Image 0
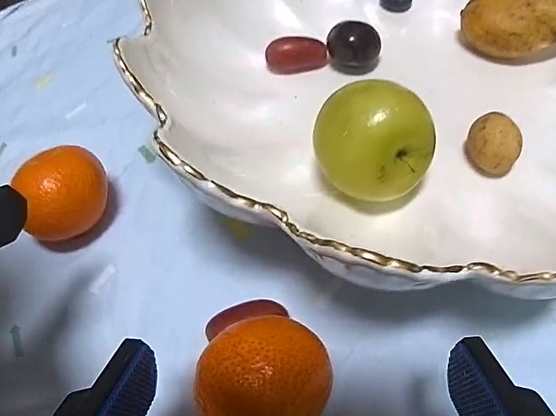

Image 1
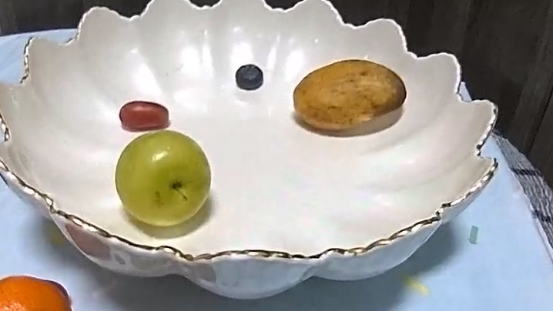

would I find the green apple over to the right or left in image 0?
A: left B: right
B

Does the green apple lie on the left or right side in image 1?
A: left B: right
A

